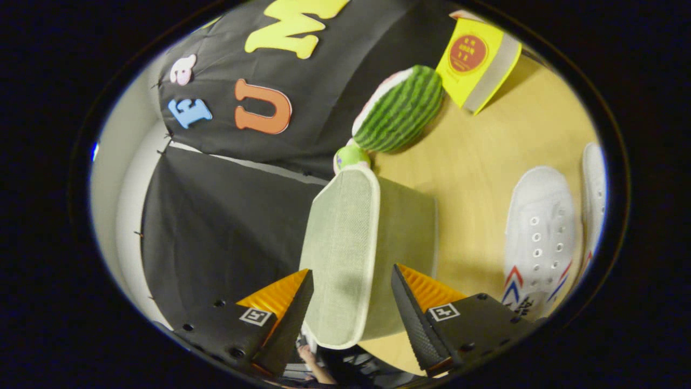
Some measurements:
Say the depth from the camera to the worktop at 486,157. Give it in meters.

about 0.201 meters

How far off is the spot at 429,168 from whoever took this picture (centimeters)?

about 32.1 centimeters

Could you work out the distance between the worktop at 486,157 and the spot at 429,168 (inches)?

about 5.2 inches

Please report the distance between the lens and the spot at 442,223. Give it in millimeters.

about 260 millimeters

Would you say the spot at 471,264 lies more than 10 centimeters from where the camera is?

yes

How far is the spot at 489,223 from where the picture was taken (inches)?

about 7.0 inches

